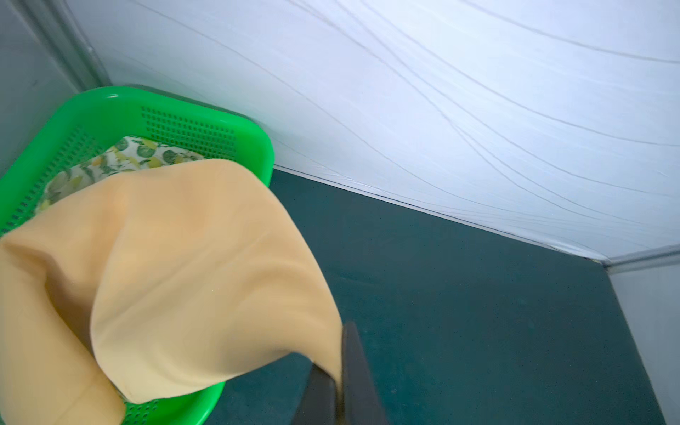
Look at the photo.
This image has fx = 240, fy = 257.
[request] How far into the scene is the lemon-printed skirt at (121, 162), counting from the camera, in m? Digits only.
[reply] 0.351
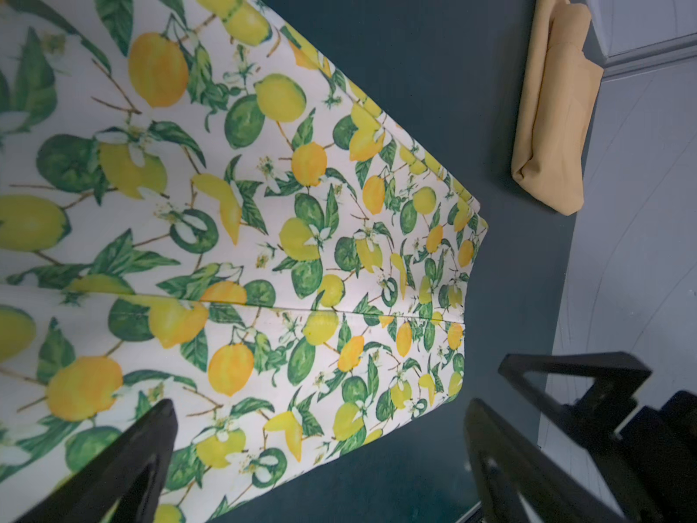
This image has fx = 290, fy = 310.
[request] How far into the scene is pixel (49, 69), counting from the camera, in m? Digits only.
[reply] 0.091
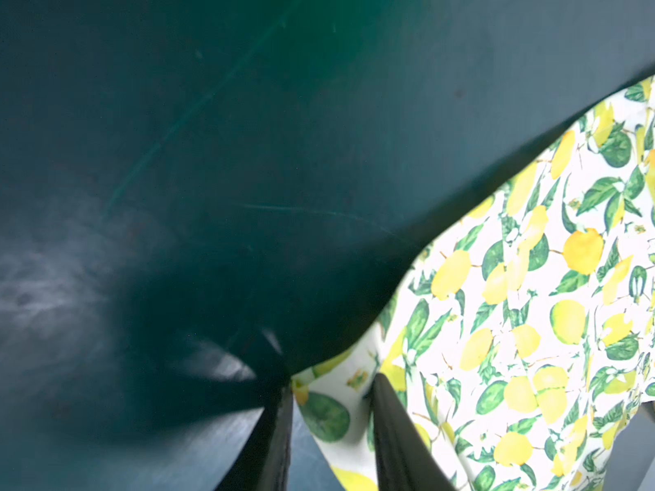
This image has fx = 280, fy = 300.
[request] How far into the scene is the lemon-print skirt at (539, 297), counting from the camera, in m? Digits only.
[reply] 0.154
